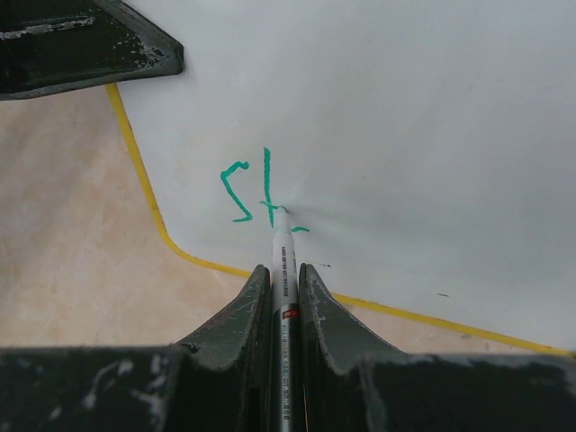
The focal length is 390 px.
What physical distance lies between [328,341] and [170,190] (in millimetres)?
165

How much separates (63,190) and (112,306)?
4.39 inches

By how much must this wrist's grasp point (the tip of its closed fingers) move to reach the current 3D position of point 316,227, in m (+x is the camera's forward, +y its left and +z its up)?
(0.054, -0.014, 0.016)

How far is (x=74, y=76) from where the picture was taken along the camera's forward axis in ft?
0.536

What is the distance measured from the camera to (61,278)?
12.38 inches

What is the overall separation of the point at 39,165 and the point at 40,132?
3.1cm

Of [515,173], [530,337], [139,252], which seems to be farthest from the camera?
[139,252]

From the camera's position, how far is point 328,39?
138 millimetres

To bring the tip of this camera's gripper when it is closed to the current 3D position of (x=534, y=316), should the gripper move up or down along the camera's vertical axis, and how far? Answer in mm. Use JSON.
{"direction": "down", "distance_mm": 30}

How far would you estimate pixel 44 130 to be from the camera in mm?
350

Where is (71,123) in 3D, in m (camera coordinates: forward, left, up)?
(0.345, 0.190, 0.081)

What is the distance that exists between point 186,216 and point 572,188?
0.621 feet

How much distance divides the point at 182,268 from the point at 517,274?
21.9 centimetres

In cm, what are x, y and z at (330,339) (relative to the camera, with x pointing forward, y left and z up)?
(7.9, -0.9, -2.5)

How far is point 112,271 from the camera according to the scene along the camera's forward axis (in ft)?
1.002

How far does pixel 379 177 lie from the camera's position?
17.0 cm

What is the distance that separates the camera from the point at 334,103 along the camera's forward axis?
0.153 m

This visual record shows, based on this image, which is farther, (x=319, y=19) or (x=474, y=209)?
(x=474, y=209)

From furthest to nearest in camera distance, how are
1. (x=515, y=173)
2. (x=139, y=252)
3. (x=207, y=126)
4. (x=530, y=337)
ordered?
(x=139, y=252) > (x=530, y=337) > (x=207, y=126) > (x=515, y=173)

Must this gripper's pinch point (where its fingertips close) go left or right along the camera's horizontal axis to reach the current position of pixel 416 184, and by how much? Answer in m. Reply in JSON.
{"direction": "right", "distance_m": 0.055}

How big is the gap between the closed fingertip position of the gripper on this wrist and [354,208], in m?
0.054

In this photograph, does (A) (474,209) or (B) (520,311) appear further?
(B) (520,311)

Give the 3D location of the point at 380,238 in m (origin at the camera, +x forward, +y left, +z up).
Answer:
(0.193, -0.046, -0.011)

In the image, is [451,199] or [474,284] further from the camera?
[474,284]

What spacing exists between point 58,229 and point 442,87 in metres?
0.314

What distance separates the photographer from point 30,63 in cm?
16.0

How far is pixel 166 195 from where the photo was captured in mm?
224
